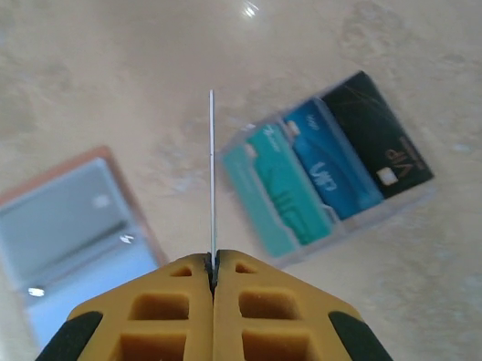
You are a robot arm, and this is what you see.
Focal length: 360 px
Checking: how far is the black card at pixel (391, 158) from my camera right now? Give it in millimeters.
251 mm
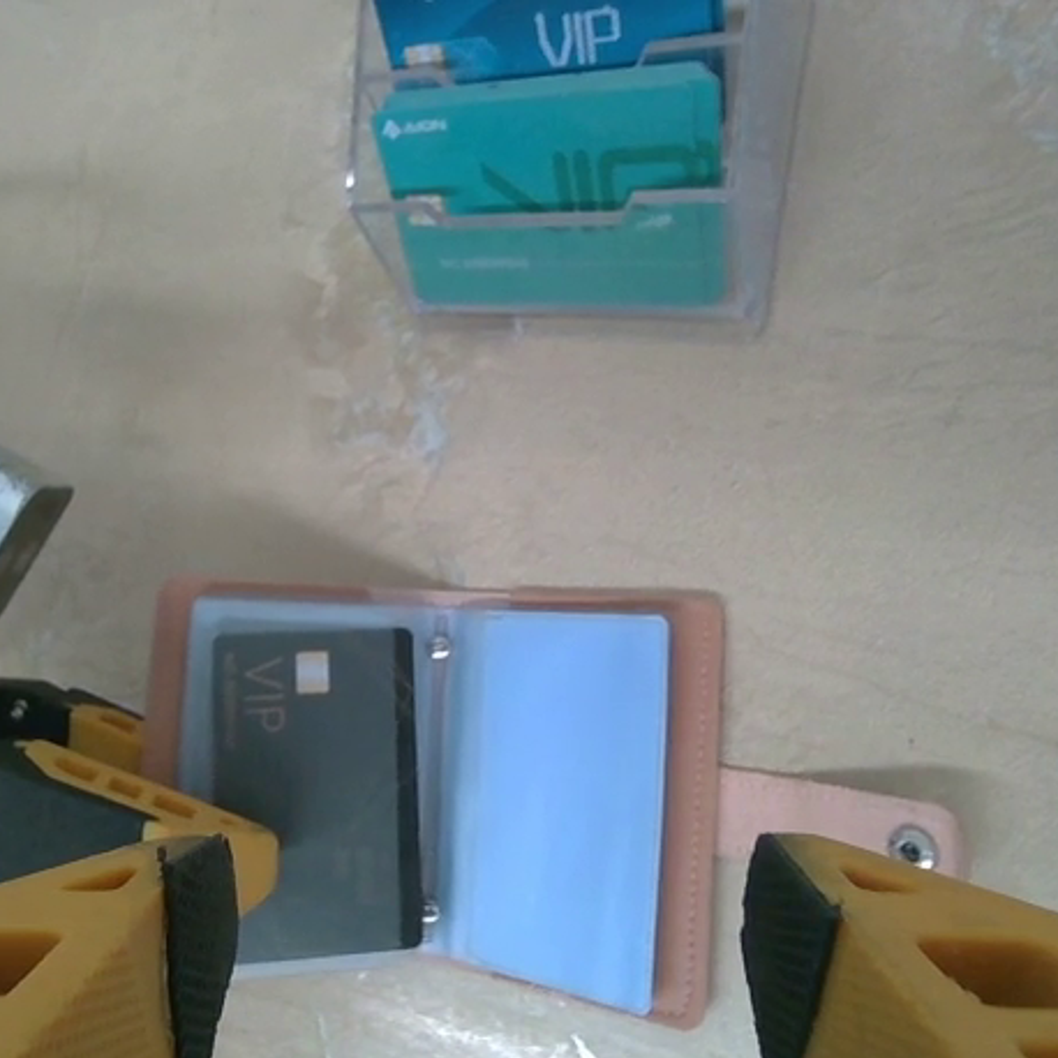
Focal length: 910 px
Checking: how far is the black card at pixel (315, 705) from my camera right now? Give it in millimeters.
245 mm
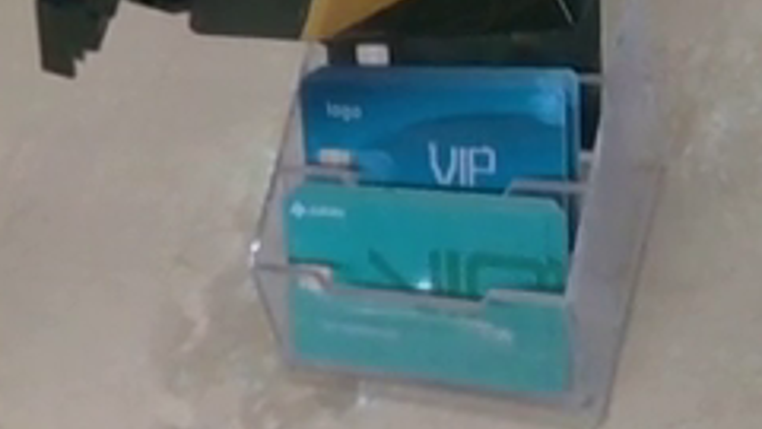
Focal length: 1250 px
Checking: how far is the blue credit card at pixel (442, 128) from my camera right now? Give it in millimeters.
373 mm
